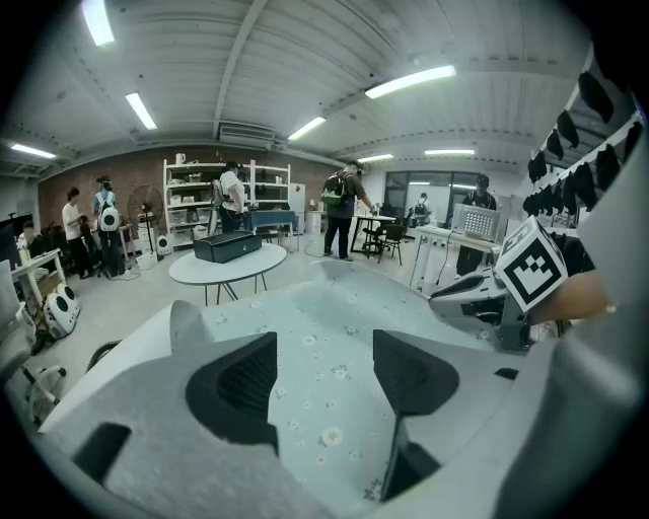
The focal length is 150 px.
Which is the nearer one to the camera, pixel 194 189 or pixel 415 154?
pixel 194 189

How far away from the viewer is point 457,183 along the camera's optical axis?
377.4 centimetres

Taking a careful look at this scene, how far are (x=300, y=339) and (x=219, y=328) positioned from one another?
0.504 ft

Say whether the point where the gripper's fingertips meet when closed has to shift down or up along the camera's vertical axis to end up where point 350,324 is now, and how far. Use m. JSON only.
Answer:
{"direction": "down", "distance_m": 0.075}

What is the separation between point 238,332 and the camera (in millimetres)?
237

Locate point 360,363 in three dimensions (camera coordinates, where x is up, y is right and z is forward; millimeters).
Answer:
(-159, 54, 201)

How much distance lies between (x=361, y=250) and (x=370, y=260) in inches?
18.49

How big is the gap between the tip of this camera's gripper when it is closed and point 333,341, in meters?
0.158

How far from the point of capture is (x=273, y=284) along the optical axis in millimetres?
1771

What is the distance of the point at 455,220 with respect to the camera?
3.726ft

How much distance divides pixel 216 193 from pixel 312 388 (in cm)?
250.0

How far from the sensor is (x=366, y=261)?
2.656 meters

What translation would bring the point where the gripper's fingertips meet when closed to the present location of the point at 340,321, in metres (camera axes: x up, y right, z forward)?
(-0.072, 0.023, 0.176)

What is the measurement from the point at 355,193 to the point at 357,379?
2.408 metres

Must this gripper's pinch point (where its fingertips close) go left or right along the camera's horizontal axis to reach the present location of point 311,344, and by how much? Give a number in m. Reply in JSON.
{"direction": "left", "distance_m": 0.029}

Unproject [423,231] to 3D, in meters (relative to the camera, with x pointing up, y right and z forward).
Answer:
(0.245, 0.912, 1.261)

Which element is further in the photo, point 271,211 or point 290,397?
point 271,211

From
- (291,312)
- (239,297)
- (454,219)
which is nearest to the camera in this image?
(291,312)

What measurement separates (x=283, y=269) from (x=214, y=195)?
1.489 metres

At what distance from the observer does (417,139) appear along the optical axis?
2828mm

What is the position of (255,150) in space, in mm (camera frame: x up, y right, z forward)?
(2960, -1902, 3483)

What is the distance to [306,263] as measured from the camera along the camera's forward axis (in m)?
2.470

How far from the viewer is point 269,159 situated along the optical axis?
3.797 metres

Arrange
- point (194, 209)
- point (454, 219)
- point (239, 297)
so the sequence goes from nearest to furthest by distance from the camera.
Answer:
point (454, 219)
point (239, 297)
point (194, 209)

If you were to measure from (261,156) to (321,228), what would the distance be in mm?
3048

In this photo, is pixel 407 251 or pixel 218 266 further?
pixel 407 251

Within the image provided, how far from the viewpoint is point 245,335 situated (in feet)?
0.771
